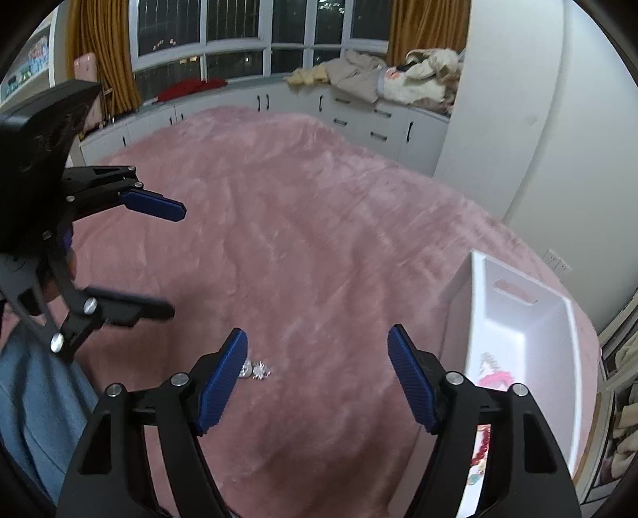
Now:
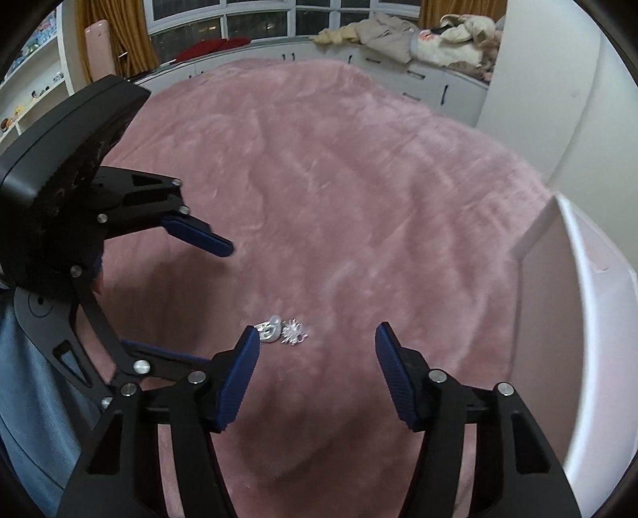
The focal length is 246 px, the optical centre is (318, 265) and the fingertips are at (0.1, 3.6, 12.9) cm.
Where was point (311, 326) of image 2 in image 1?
[273, 366]
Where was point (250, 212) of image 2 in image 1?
[226, 279]
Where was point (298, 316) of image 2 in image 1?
[263, 359]
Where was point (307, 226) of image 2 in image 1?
[268, 291]
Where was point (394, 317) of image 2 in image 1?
[332, 359]
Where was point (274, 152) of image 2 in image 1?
[244, 222]
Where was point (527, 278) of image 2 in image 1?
[452, 319]
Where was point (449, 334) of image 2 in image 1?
[374, 369]
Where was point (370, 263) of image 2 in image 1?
[315, 319]
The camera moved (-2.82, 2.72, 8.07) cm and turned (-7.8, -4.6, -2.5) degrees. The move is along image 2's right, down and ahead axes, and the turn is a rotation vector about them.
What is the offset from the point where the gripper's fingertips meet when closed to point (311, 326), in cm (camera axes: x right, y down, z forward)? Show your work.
Match in image 1: (273, 366)
Lens distortion: too large to triangulate
Estimated depth ~ 18.7 cm
Right of the camera ~ -0.5 cm
Down from the camera ~ 4.8 cm
Offset = (right, down, depth) - fingertips = (-0.5, 4.8, 18.7) - (0.1, 3.6, 12.9) = (-0.6, 1.2, 5.8) cm
Between the fingers? no
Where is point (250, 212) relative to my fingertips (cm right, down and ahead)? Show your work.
Match in image 1: (226, 279)
Lens distortion: too large to triangulate
Estimated depth ~ 25.0 cm
Right of the camera ~ -7.3 cm
Down from the camera ~ -5.6 cm
Offset = (right, down, depth) - fingertips = (-7.3, -5.6, 25.0) - (0.1, 3.6, 12.9) = (-7.4, -9.2, 12.1) cm
Between the fingers? no
